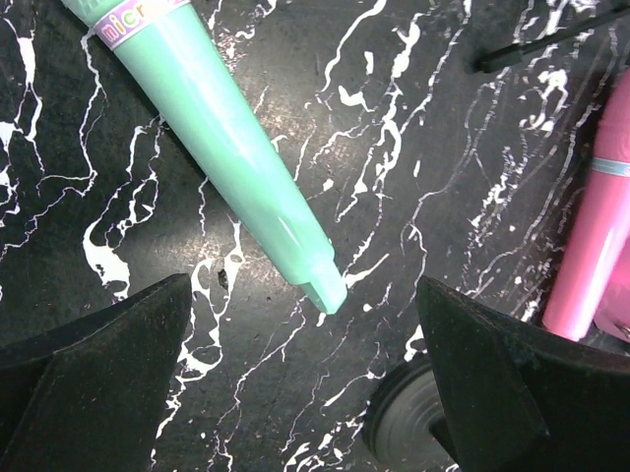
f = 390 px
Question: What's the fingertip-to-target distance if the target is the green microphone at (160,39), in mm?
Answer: 103

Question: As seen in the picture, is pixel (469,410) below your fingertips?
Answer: yes

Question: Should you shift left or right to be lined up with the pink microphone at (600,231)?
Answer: right

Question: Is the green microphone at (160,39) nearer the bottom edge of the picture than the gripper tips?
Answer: no

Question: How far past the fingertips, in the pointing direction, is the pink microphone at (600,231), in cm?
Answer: 10.0

